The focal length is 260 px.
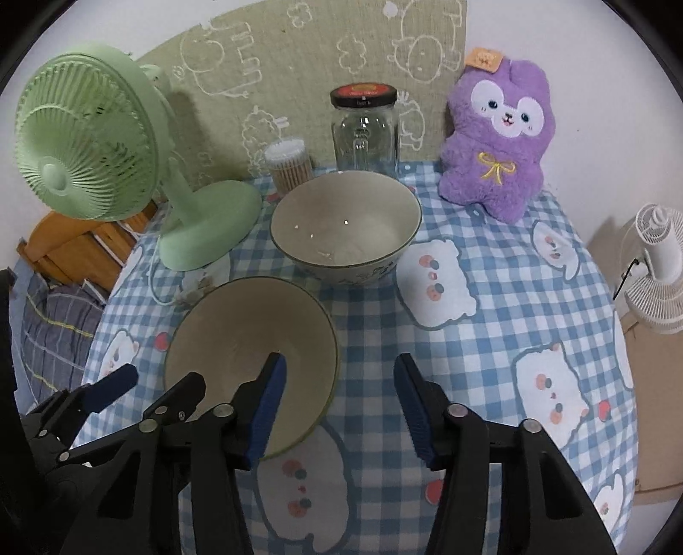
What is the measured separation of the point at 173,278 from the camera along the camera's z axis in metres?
0.294

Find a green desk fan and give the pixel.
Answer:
(94,145)

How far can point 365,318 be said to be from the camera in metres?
0.233

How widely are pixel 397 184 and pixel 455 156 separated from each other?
0.109m

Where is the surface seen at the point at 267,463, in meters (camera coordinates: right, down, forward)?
(-0.058, 0.136, 0.173)

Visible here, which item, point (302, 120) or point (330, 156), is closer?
point (302, 120)

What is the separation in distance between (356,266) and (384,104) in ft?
0.579

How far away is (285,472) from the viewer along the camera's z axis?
0.552ft

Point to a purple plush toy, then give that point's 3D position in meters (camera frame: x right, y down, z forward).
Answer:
(500, 141), at (0.173, -0.165, 0.210)

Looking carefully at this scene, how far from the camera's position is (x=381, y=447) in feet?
0.566

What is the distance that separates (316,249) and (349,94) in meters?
0.166

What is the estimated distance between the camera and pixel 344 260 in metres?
0.236

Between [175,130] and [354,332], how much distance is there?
1.330 ft

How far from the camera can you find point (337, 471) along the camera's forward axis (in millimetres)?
166

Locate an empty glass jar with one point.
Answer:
[365,128]

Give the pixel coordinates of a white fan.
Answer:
(658, 277)

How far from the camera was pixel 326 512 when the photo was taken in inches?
5.80

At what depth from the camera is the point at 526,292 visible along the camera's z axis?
0.223 metres

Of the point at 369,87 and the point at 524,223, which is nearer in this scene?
the point at 369,87

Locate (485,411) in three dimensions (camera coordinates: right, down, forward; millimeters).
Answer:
(118, 96, 173)

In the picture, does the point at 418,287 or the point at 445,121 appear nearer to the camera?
the point at 418,287
